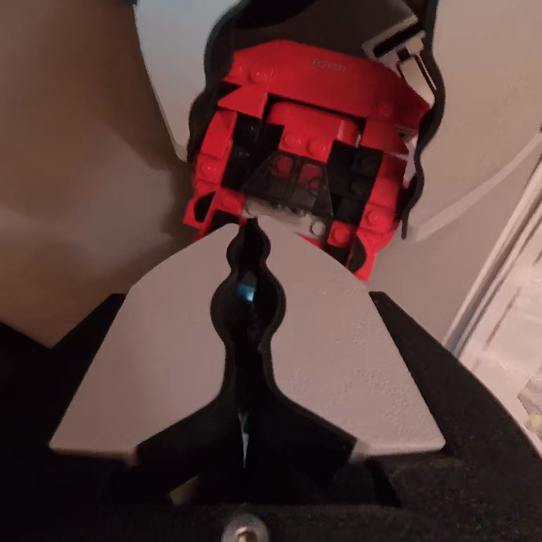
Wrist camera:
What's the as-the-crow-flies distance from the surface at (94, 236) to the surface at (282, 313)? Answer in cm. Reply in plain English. Around 11.4 cm, point to point.
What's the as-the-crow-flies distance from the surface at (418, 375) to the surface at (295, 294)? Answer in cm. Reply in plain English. Around 3.1 cm, point to point.
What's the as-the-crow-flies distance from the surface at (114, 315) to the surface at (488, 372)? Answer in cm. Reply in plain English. Around 12.9 cm, point to point.
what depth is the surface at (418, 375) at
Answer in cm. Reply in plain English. Its depth is about 7.8 cm.
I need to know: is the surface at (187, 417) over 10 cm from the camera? Nope
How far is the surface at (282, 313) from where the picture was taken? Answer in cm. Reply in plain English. I'd say 9.0 cm.
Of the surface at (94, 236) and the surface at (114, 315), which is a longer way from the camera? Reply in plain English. The surface at (94, 236) is the more distant one.
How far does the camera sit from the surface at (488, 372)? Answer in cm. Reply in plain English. Roughly 14.9 cm from the viewpoint.
